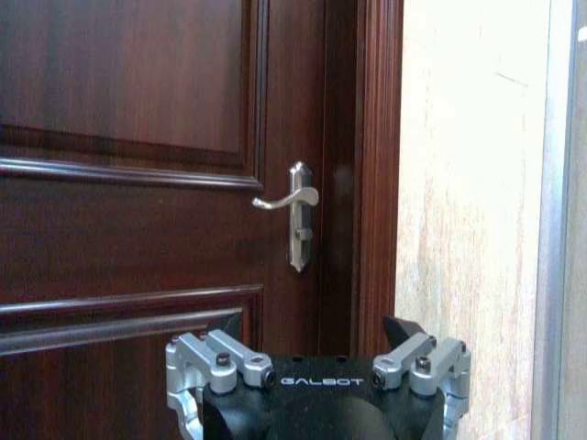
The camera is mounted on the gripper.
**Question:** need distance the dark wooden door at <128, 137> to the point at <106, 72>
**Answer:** Approximately 7.0cm

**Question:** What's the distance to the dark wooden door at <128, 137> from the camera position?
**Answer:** Approximately 42.1cm

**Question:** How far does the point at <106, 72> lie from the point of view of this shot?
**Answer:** Approximately 40.7cm

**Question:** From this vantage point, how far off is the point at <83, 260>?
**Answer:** Approximately 39.8cm

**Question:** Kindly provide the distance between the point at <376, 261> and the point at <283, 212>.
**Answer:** Approximately 17.0cm

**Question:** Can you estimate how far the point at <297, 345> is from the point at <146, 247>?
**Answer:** Approximately 28.6cm

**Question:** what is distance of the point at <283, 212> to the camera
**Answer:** Approximately 52.5cm

